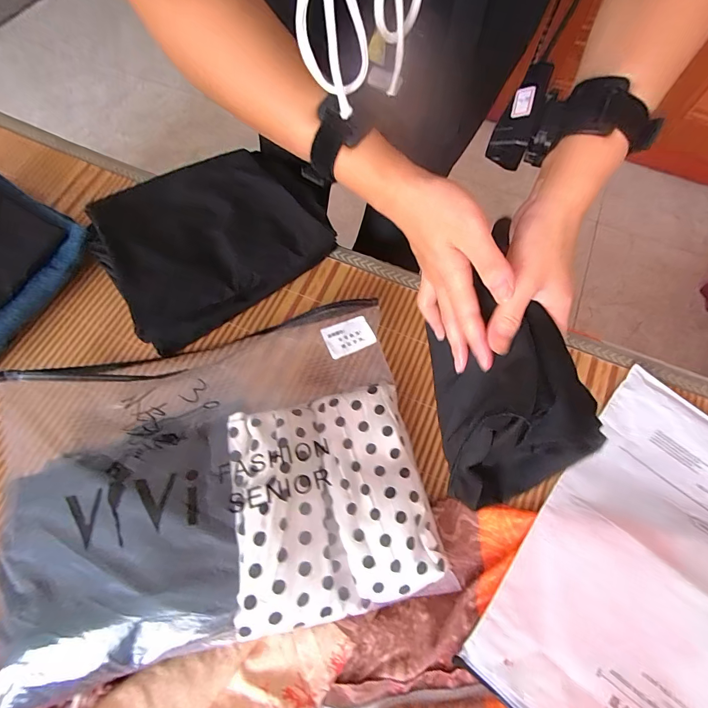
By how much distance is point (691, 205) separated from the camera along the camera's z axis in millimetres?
1130

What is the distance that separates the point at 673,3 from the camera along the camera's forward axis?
22.3 cm

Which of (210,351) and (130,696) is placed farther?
(210,351)

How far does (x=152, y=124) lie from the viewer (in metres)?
1.245

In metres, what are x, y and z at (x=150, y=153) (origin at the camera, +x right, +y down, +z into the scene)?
(-0.653, -0.641, 1.193)

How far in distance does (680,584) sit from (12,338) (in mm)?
842

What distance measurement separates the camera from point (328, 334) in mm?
443

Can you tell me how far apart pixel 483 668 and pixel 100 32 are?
7.119 feet

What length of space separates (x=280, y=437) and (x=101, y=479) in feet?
0.565

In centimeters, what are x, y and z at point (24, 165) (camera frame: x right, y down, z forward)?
(-54.6, -31.1, 61.8)

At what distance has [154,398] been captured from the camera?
1.366 ft

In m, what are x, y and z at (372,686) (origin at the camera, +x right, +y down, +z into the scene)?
(0.018, 0.319, 0.338)

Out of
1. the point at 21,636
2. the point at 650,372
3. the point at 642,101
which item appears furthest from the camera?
the point at 650,372

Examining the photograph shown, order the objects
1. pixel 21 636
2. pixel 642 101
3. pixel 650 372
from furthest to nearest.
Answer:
pixel 650 372
pixel 21 636
pixel 642 101

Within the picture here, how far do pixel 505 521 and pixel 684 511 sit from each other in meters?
0.210

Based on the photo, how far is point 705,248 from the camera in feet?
3.570

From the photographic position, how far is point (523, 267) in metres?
0.263

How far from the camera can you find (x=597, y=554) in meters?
0.390

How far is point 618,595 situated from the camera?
0.372 meters

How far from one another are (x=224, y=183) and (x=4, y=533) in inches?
18.78

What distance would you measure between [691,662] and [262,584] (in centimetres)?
41.7

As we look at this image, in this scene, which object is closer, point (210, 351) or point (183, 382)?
point (183, 382)
